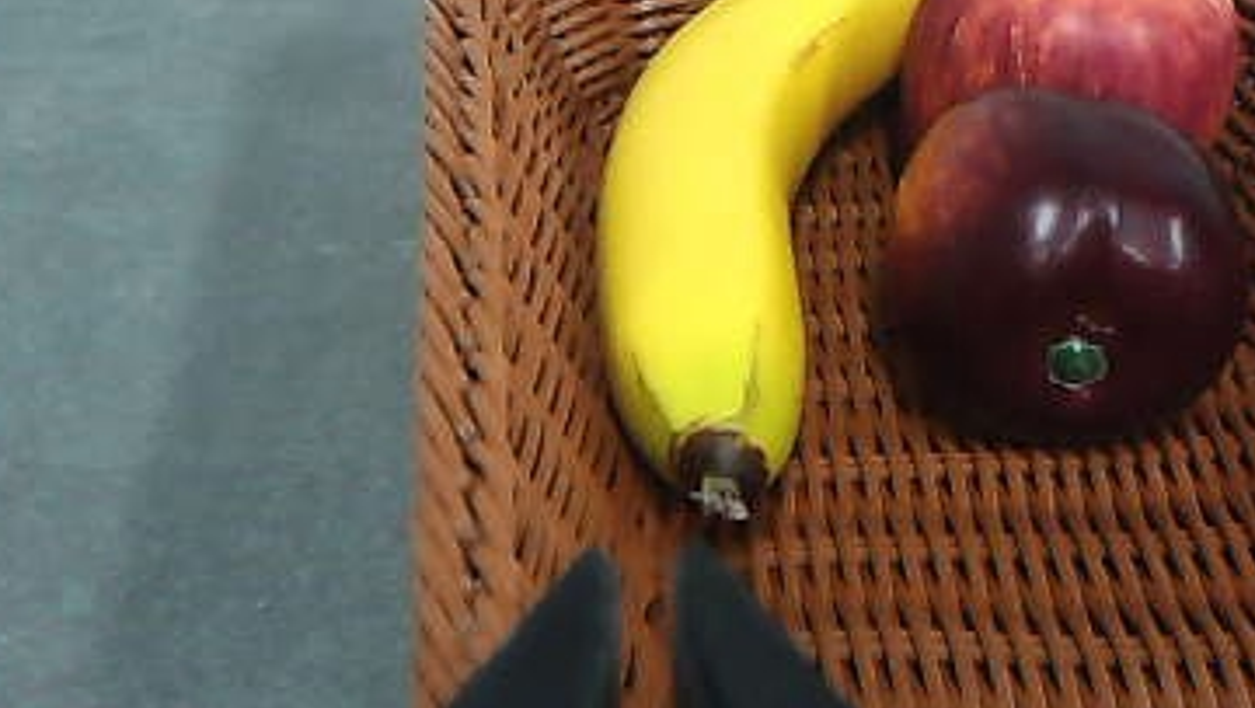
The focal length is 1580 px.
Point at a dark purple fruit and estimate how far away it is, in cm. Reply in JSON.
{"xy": [1065, 263], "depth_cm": 27.4}
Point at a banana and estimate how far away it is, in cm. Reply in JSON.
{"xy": [733, 109], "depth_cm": 32.2}
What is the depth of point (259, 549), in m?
0.292
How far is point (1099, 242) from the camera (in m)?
0.274
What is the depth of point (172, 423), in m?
0.321
